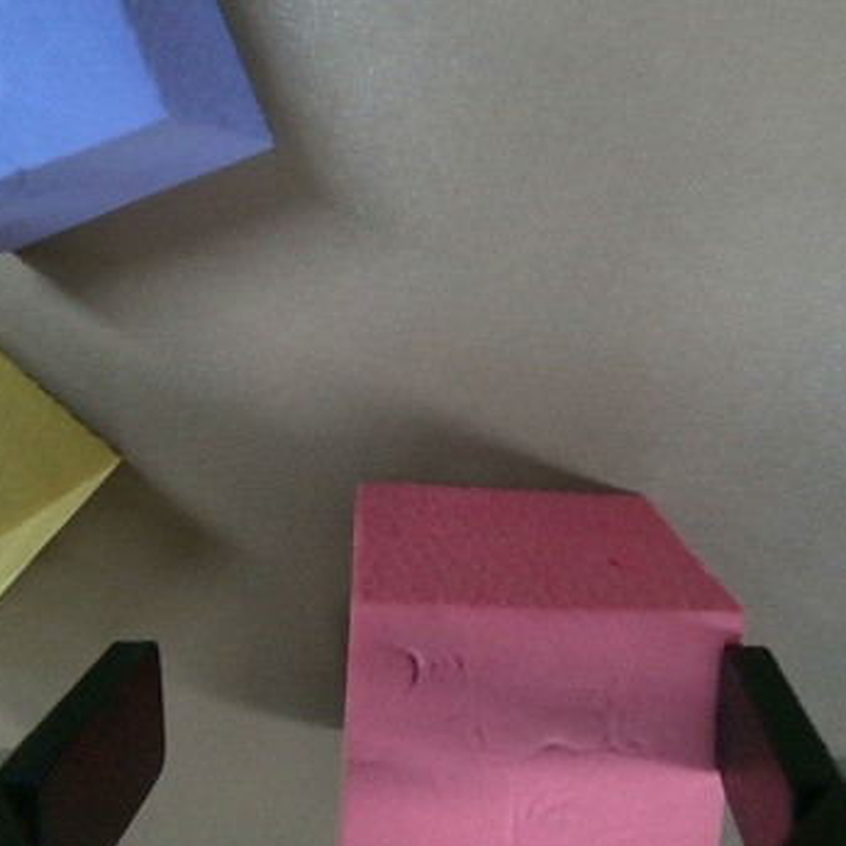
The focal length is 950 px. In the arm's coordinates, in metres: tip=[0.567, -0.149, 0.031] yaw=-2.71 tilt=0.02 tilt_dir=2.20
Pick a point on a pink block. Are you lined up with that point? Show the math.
Pink block: pixel (542, 635)
Spot straight below the gripper: (438, 699)
Gap right in the image ≈ 0.018 m
Gap up in the image ≈ 0.022 m
Image right, in the arm's axes = (cos(yaw), sin(yaw)) = (cos(-2.71), sin(-2.71)) = (-0.908, -0.418)
Image up, in the arm's axes = (-sin(yaw), cos(yaw)) = (0.418, -0.908)
Move = gap right · image right + gap up · image up = 0.018 · (-0.908, -0.418) + 0.022 · (0.418, -0.908) = (-0.007, -0.028) m
Goal = tip + move = (0.567, -0.149) + (-0.007, -0.028) = (0.560, -0.177) m
Distance to move = √((-0.007)² + (-0.028)²) = 0.029 m
Lined up (within 0.02 m)? 0.029 ≥ 0.02, so no
